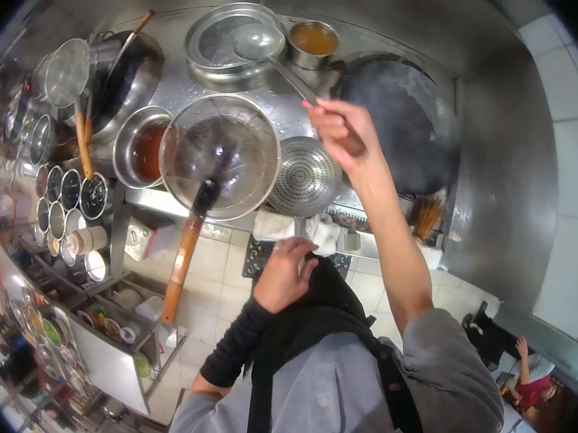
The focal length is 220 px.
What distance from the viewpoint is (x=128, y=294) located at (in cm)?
122.2

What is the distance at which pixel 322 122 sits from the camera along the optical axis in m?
0.29

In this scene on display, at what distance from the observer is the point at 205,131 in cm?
48.7

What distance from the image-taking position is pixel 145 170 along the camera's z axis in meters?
0.69

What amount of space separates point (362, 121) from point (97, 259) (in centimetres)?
93.6

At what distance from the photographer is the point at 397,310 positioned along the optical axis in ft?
1.09

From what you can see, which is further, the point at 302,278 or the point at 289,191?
the point at 289,191

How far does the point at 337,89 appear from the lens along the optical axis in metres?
0.58

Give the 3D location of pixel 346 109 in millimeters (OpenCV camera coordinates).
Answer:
(83, -154, 286)

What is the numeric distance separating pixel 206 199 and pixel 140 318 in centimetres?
119.3

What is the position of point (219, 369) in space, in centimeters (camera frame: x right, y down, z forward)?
(-12.6, 27.8, 32.1)

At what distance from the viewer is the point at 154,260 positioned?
1.44 m

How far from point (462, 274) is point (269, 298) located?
84.8 cm

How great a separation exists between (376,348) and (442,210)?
76.5 centimetres

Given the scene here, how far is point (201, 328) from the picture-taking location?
154.9 centimetres

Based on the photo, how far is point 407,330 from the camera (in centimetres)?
28.5

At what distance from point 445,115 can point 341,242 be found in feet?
1.99

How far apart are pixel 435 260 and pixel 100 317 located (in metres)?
1.86

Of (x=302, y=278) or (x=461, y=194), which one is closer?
(x=302, y=278)

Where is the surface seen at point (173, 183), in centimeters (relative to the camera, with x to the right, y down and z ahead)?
(-29.1, -8.5, 50.6)
